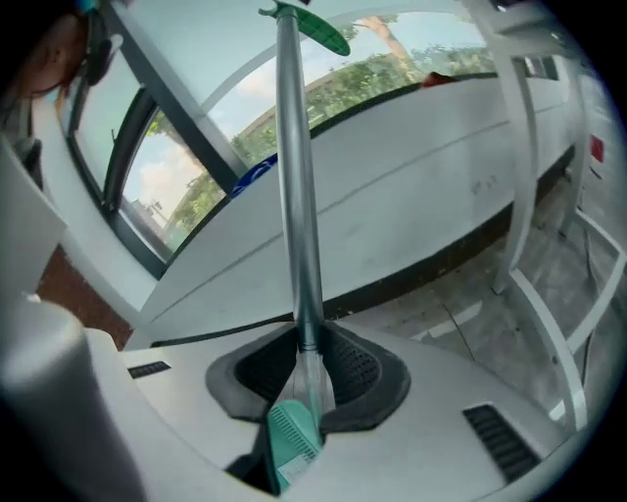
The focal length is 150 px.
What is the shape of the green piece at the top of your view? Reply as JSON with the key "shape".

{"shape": "elongated oval"}

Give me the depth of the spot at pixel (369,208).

23cm

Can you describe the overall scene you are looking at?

I'm looking through a round, wide-angle view at a bright space beside large windows, with trees and sky outside. A shiny metal pole rises from between dark pads in front of me, in front of a low white wall. White furniture legs stand on a tiled floor to the right.

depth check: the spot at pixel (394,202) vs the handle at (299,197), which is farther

The spot at pixel (394,202)

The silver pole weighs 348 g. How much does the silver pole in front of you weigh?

348 g

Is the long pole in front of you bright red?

No, the pole is a shiny silver-grey.

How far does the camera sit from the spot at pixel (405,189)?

21cm

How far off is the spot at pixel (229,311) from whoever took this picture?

40cm

